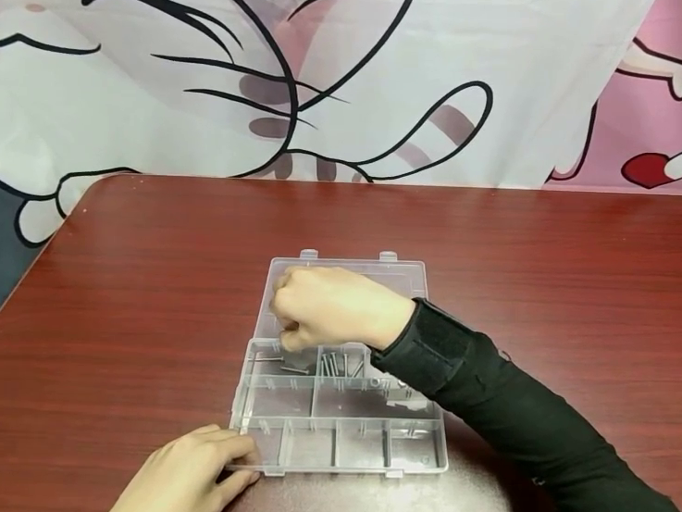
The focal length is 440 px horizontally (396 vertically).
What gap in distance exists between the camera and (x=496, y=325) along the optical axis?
515 millimetres

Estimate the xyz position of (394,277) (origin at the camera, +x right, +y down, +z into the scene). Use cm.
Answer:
(6.9, 3.0, 55.8)

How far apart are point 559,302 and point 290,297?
35.9 cm

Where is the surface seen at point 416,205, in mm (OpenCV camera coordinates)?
(119, -88, 677)

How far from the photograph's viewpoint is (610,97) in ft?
1.717

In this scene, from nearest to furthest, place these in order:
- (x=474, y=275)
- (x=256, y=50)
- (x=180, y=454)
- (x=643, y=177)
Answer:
1. (x=180, y=454)
2. (x=256, y=50)
3. (x=474, y=275)
4. (x=643, y=177)

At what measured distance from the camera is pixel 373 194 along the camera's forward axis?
2.253 feet

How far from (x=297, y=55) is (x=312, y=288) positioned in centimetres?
33.0

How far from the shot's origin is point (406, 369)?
0.325 m

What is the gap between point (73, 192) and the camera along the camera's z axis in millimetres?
655

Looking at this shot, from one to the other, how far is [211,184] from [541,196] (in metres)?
0.524

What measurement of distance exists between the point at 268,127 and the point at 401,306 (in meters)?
0.385

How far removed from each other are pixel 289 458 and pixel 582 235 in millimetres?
507

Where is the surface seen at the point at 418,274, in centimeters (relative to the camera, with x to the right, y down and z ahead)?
(10.0, 2.6, 56.1)

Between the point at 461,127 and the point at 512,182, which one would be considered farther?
the point at 512,182

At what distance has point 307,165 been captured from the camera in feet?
2.158

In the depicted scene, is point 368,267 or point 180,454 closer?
point 180,454

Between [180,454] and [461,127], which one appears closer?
[180,454]

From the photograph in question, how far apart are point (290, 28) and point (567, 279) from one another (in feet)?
1.579

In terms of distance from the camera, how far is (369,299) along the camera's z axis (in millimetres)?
334

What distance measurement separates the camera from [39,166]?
0.569 metres

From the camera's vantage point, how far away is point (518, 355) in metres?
0.487

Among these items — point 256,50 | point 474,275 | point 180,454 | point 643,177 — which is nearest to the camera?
point 180,454
